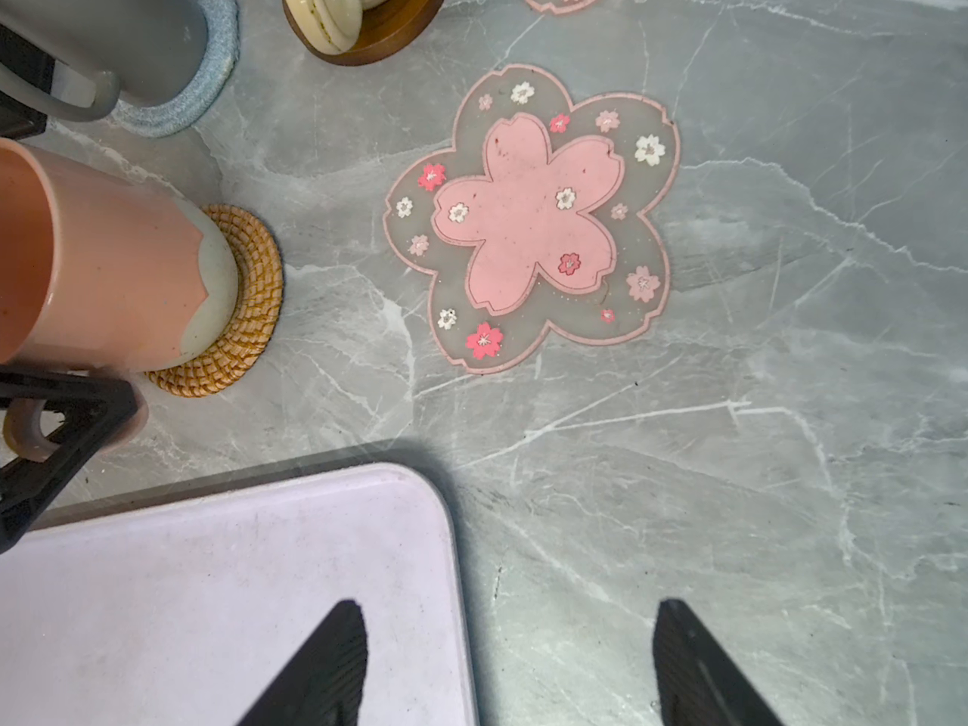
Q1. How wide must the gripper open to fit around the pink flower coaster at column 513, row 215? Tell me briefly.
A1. About 14.5 cm.

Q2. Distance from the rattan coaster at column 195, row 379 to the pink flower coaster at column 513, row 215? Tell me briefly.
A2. 19.6 cm

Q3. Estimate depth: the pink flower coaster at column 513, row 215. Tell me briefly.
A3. Around 26.1 cm.

